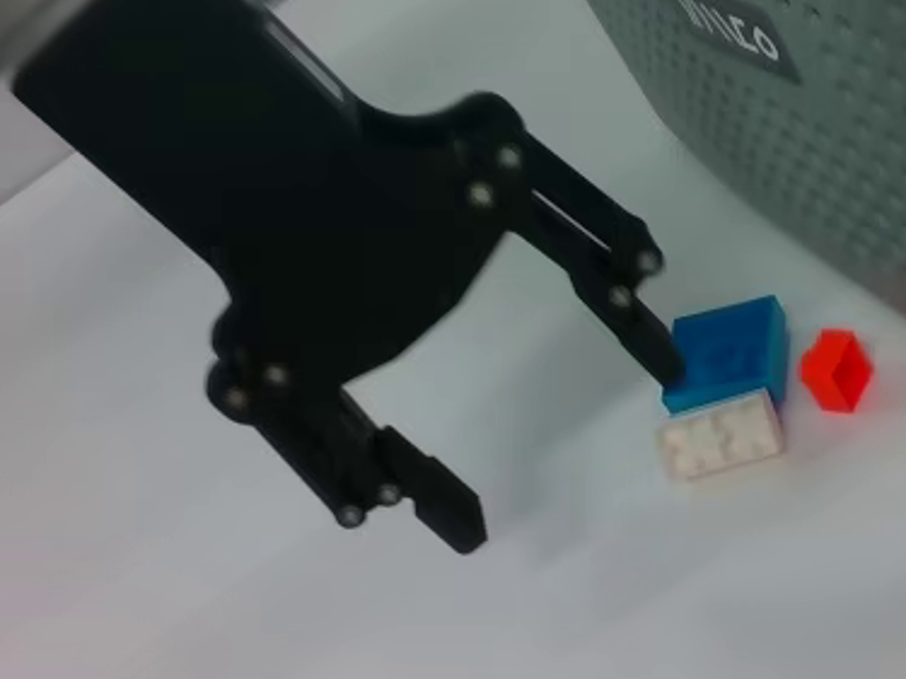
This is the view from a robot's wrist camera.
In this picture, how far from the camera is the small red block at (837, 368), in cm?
Somewhere near 37.1 centimeters.
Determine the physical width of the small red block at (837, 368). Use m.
Roughly 0.018 meters.
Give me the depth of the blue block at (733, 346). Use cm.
Approximately 40.1 centimeters.
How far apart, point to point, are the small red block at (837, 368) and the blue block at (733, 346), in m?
Approximately 0.038 meters.
